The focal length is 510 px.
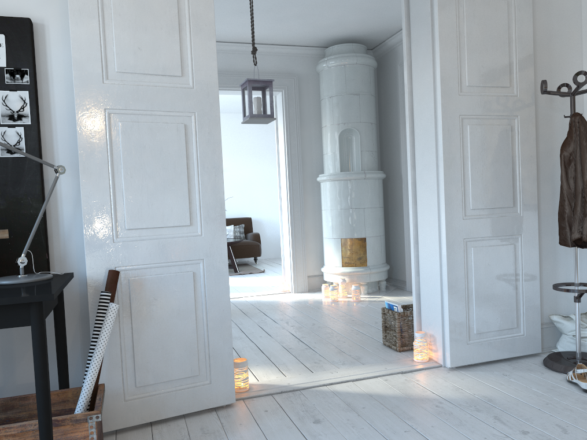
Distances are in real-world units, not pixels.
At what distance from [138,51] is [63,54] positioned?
0.36m

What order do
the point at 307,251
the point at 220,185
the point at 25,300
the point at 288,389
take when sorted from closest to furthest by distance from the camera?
the point at 25,300, the point at 220,185, the point at 288,389, the point at 307,251

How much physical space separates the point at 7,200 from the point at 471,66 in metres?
2.55

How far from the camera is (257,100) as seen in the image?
409 cm

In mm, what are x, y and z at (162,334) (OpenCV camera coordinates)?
(-625, 546, 2434)

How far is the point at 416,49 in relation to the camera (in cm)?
317

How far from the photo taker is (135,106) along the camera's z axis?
2.38 meters

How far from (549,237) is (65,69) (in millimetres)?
2966

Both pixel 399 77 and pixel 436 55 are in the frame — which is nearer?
pixel 436 55

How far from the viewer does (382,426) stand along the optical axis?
2.28 m

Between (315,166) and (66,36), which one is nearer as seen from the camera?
(66,36)

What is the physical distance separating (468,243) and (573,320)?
2.90ft

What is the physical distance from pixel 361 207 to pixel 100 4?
3.68m

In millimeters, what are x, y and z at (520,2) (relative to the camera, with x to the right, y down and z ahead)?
(1364, -1308, 3098)

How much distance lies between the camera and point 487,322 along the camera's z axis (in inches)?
120

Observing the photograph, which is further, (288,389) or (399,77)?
(399,77)

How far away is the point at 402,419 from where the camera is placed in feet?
7.74

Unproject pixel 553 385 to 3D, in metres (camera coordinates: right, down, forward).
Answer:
(1.36, 0.87, 2.68)

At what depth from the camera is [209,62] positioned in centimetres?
254

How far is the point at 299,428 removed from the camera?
2316 mm

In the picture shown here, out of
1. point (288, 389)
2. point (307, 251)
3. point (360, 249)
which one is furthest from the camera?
point (307, 251)

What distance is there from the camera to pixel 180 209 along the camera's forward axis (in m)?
2.47

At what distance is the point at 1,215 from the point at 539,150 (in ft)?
10.0
